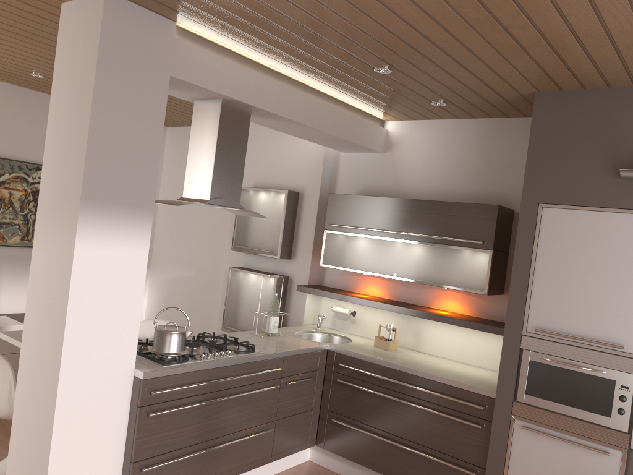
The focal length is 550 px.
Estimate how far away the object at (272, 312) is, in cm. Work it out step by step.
Edges: (275, 293), (270, 335)
True size ≈ 32.1 cm
Apparent size = √((275 − 270)² + (335 − 293)²) = 42 px
Depth = focal length × true size ÷ apparent size = 550 × 32.1 ÷ 42 = 420.4 cm
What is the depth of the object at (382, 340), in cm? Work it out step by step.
Edges: (383, 325), (383, 349)
True size ≈ 18.7 cm
Apparent size = 349 − 325 = 24 px
Depth = focal length × true size ÷ apparent size = 550 × 18.7 ÷ 24 = 428.5 cm
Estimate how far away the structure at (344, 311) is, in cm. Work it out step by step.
Edges: (330, 308), (356, 314)
True size ≈ 22.0 cm
Apparent size = √((356 − 330)² + (314 − 308)²) = 27 px
Depth = focal length × true size ÷ apparent size = 550 × 22.0 ÷ 27 = 448.1 cm
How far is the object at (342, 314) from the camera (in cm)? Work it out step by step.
Edges: (331, 310), (351, 315)
True size ≈ 16.9 cm
Apparent size = √((351 − 331)² + (315 − 310)²) = 21 px
Depth = focal length × true size ÷ apparent size = 550 × 16.9 ÷ 21 = 442.6 cm
